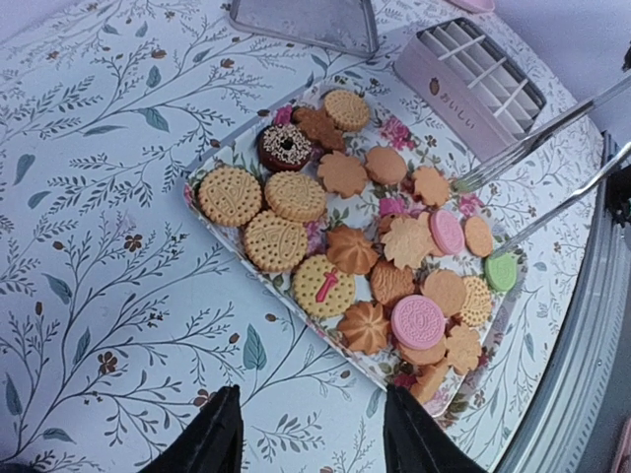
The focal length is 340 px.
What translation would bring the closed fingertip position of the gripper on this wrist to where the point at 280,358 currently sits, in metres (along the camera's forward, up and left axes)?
(0.136, -0.039, 0.024)

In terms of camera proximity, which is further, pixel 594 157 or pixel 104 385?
pixel 594 157

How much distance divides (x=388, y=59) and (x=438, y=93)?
0.081 metres

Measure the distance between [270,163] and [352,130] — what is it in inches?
3.74

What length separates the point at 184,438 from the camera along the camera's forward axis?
0.206ft

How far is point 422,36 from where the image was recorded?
1.159ft

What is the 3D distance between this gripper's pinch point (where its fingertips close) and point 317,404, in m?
0.151

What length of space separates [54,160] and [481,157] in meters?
0.442

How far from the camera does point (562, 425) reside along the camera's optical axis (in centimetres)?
27.7

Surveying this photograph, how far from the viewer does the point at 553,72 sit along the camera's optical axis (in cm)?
57.9

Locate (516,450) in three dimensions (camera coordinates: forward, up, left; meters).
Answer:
(0.262, -0.235, -0.218)

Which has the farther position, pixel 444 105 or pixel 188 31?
pixel 444 105

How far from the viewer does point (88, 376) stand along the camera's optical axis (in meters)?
0.184

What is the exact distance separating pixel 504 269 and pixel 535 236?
0.100 meters

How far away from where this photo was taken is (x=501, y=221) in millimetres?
342

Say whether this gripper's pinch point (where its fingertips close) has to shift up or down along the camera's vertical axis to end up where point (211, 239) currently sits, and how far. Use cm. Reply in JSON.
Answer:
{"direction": "up", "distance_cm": 4.6}

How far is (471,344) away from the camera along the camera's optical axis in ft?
0.850

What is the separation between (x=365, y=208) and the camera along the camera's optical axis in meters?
0.287

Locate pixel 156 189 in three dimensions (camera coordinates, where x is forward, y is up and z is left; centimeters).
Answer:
(24.4, 3.3, 12.3)

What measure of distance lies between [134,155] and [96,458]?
238mm

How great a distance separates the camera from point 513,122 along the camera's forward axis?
1.104 ft

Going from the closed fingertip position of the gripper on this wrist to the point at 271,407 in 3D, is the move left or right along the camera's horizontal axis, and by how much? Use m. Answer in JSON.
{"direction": "left", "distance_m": 0.030}

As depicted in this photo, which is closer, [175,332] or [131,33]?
[175,332]

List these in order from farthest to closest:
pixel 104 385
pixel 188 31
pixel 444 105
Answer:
pixel 444 105 > pixel 188 31 > pixel 104 385

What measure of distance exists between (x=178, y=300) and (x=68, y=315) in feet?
0.286

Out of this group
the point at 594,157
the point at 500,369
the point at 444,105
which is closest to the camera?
the point at 500,369

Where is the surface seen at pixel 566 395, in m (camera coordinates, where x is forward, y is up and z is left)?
(0.292, -0.198, -0.306)
